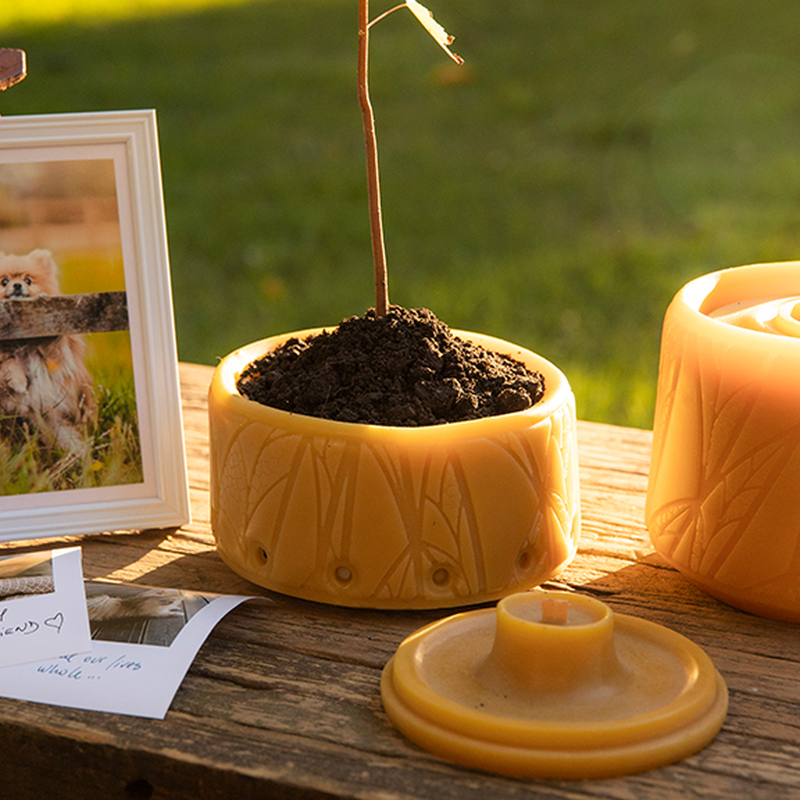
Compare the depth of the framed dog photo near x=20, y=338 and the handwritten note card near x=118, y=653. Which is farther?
The framed dog photo, it's more distant.
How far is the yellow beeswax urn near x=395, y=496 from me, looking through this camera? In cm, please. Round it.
Somewhere near 70 cm.
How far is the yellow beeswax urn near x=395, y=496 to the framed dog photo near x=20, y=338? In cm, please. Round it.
I get 24 cm.
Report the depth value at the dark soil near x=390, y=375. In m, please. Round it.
Around 0.74 m.
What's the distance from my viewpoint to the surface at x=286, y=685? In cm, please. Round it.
That's 69 cm.
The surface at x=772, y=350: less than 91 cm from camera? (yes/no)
yes
